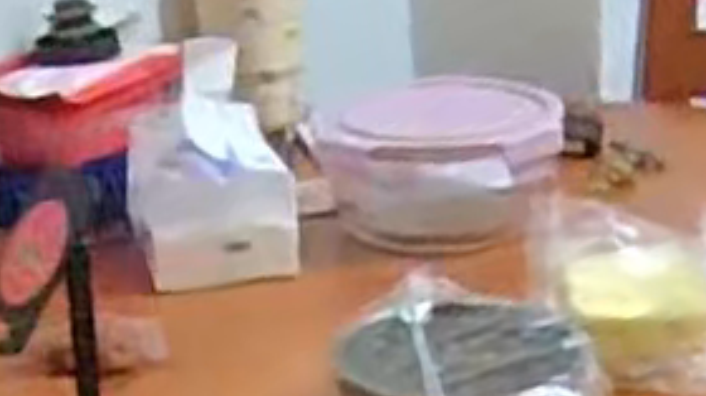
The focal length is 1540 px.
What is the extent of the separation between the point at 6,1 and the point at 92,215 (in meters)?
0.349

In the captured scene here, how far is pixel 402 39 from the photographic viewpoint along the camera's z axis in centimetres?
163.3

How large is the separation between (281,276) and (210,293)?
47 mm

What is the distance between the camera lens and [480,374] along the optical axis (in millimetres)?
688

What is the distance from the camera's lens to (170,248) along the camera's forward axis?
0.970 m

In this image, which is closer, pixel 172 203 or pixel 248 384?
pixel 248 384

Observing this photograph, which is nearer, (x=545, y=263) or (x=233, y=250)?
(x=545, y=263)

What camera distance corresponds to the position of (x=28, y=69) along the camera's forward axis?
110.2 cm

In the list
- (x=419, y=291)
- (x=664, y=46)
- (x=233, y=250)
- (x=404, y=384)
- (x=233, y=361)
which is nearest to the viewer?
(x=404, y=384)

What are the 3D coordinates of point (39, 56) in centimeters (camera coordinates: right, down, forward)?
(-22.2, -10.0, 110.7)

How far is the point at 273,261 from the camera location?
0.971 meters

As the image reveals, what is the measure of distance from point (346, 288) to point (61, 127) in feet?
0.828

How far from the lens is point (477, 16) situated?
1.575 meters

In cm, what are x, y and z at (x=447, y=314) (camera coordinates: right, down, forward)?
(4.6, 5.6, 74.7)

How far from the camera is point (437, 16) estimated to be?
160.0 cm

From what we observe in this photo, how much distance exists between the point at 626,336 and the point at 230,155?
298mm

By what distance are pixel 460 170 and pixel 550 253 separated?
0.186m

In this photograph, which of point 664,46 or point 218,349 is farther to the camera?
point 664,46

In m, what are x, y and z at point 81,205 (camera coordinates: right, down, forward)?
(-0.182, 0.005, 1.047)

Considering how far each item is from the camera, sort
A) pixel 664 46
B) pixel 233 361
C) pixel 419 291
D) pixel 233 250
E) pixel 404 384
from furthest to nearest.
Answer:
pixel 664 46
pixel 233 250
pixel 233 361
pixel 419 291
pixel 404 384

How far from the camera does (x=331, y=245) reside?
1001 millimetres

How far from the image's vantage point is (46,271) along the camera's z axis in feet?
2.238

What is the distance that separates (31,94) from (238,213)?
0.209 metres
